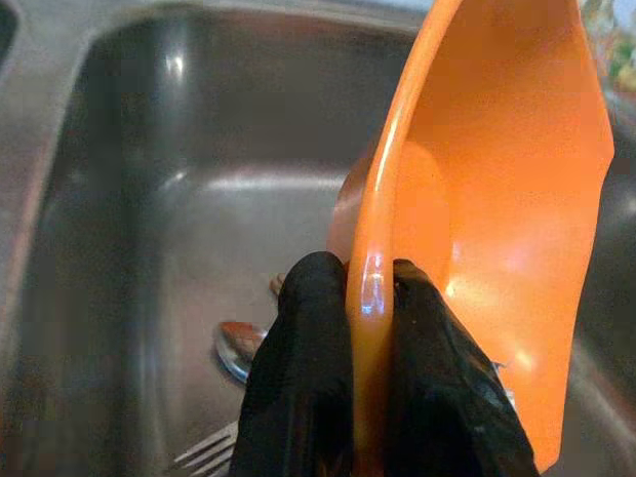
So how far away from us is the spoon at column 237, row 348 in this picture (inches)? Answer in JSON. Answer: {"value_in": 10.7}
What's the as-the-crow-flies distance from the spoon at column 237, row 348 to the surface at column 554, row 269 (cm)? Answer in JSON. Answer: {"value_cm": 19.1}
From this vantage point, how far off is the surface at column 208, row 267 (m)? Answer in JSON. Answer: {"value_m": 0.307}
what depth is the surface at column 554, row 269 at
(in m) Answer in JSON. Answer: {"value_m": 0.200}
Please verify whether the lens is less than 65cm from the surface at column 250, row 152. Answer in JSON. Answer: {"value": true}
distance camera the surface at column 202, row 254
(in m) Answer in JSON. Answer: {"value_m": 0.311}
